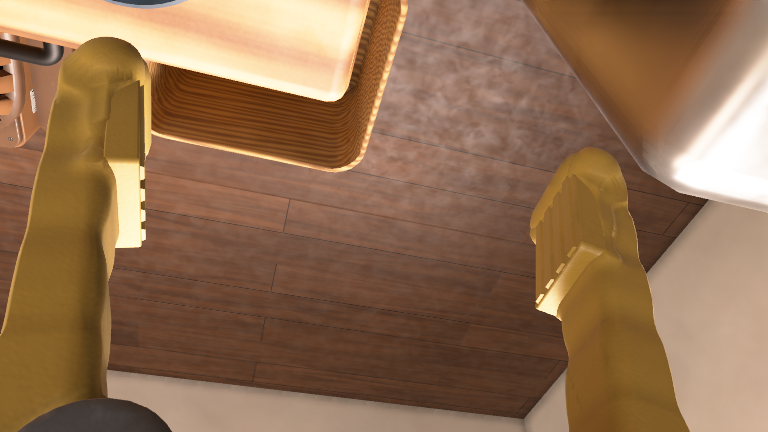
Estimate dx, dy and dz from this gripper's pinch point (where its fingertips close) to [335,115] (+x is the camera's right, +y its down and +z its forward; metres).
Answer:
(-0.101, -0.202, 1.017)

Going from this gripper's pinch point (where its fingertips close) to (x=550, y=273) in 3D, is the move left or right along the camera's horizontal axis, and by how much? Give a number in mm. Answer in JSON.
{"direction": "right", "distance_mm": 42}

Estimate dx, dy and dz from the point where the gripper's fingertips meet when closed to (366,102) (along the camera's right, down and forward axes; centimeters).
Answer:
(-2.8, -19.9, 87.4)

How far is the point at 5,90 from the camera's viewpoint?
0.960m

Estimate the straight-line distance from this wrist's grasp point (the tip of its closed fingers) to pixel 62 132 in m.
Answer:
0.066

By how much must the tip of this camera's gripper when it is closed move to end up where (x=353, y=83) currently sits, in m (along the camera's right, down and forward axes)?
(-0.066, -0.289, 1.087)

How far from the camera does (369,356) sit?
192.3cm

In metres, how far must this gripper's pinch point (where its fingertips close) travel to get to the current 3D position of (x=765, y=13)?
0.188

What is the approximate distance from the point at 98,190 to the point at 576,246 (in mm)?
90

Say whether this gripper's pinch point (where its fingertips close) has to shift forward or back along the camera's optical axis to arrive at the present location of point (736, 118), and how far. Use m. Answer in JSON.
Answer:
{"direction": "forward", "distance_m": 0.097}

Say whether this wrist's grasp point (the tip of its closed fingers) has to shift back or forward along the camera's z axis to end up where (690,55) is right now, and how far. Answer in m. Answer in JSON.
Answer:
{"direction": "forward", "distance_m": 0.106}

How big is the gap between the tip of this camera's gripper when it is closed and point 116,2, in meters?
0.135

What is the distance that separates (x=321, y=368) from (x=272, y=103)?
116.6 centimetres

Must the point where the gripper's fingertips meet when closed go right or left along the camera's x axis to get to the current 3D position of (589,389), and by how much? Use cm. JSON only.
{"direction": "right", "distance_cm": 4.1}

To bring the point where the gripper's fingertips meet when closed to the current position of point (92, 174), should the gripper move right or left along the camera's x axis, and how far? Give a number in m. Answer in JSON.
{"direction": "left", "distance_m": 0.043}

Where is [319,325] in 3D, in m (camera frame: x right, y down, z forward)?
(-0.220, 0.374, 1.799)

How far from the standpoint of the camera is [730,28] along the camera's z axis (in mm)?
224

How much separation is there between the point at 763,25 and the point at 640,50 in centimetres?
6.7

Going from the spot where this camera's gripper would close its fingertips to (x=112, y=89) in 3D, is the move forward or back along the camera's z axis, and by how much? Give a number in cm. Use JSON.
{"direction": "back", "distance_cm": 3.1}

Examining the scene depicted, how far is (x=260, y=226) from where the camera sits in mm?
1505
